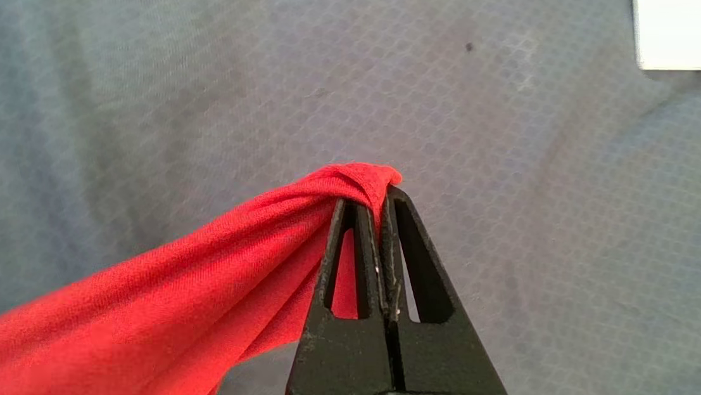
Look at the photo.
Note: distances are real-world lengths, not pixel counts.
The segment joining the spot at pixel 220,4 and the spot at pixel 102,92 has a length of 8.6 cm.
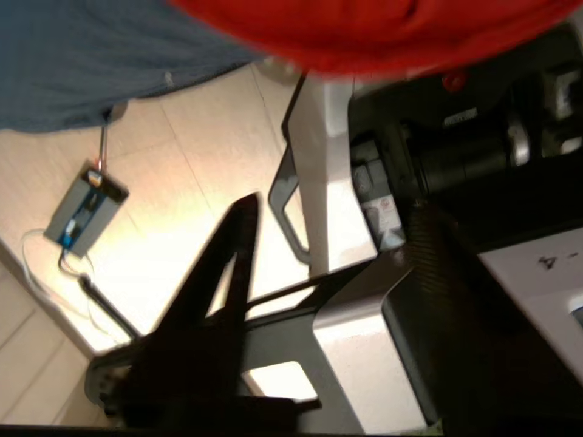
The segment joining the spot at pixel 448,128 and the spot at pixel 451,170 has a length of 5.5 cm.
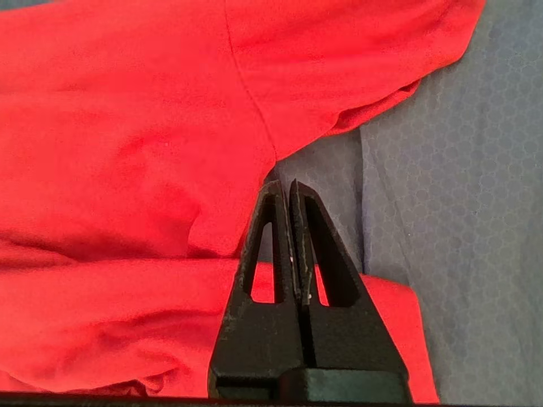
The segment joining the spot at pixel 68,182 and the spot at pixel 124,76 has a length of 7.1 cm.
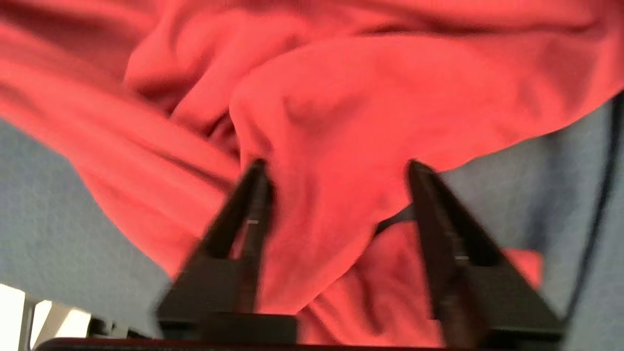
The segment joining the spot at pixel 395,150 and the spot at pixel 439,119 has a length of 2.5 cm.
